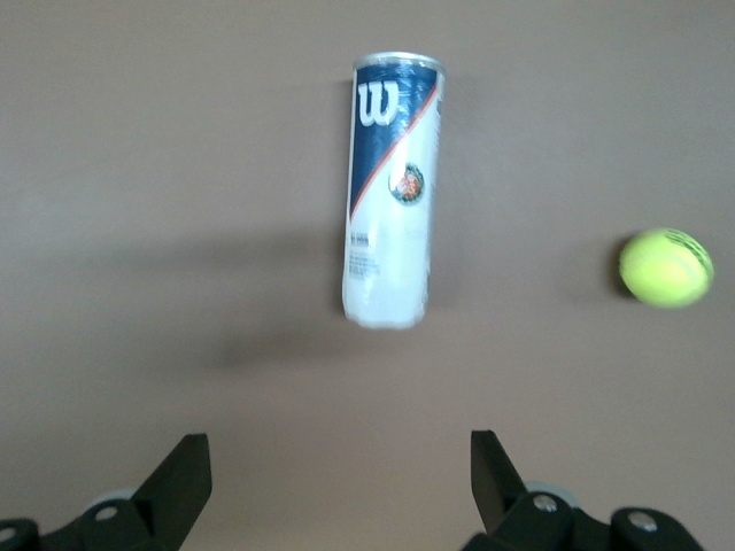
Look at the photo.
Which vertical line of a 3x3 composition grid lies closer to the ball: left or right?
right
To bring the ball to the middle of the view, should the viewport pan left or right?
right
